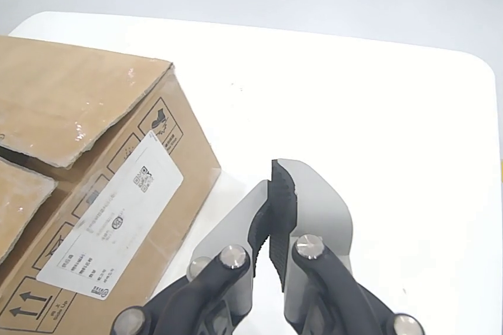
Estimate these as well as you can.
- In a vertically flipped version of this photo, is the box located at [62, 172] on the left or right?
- Left.
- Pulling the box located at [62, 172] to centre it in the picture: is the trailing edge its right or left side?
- Left.
